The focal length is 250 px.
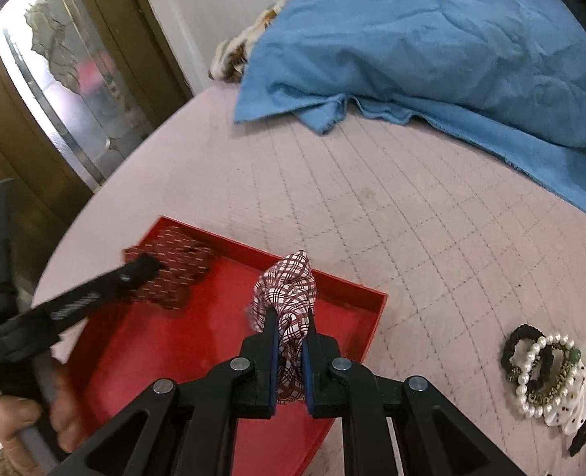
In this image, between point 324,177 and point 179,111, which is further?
point 179,111

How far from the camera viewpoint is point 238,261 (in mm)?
220

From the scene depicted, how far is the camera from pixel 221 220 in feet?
0.878

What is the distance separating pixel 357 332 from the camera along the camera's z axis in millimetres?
165

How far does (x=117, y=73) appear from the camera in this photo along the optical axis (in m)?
0.582

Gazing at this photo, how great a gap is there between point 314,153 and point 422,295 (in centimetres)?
21.7

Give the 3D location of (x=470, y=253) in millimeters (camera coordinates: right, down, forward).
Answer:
(162, 12, 184)

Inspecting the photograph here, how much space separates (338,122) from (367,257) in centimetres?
23.7

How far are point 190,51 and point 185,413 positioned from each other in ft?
3.851

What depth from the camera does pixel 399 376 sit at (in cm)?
14.4

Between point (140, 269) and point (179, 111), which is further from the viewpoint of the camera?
point (179, 111)

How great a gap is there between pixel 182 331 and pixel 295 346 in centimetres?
13.7

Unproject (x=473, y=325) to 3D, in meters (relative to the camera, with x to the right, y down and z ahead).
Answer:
(0.143, 0.066, 0.148)

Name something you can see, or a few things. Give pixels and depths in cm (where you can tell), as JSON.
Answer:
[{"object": "white scrunchie", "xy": [578, 391]}, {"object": "pink quilted bed", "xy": [371, 194], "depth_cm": 24.8}, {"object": "glazed door", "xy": [67, 72]}, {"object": "red-and-white plaid scrunchie", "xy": [290, 283], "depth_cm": 12.5}]

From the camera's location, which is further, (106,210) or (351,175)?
(106,210)

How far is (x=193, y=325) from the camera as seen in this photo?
0.193 metres

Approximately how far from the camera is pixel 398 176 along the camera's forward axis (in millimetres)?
256

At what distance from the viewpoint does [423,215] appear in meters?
0.218
